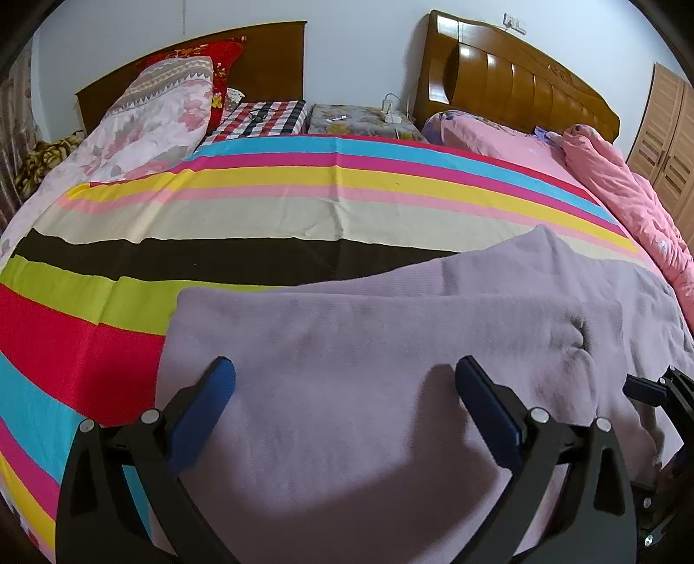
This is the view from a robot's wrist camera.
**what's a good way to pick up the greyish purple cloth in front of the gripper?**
pinch a fold of the fabric near its edge and lift slowly so it doesn't drag the sheet underneath.

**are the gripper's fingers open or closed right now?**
open, spread apart

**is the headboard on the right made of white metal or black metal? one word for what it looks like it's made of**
wood

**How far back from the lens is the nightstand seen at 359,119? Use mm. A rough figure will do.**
1039

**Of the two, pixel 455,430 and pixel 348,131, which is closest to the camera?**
pixel 455,430

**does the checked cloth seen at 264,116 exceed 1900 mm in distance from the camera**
no

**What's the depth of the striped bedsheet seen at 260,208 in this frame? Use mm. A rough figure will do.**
220

